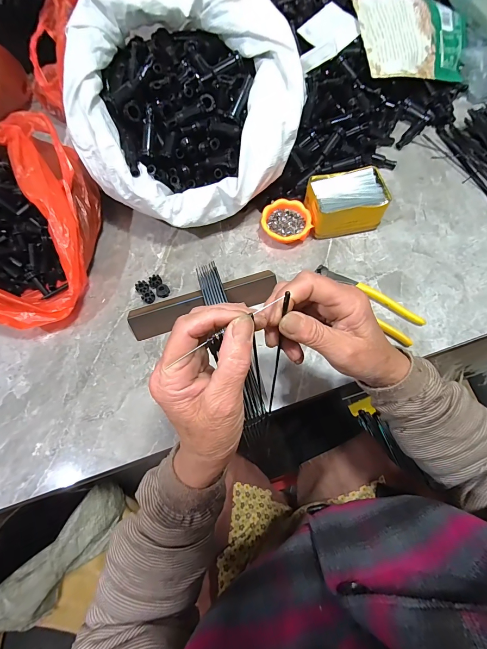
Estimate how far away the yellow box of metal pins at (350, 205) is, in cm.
47.8
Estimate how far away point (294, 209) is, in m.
0.473
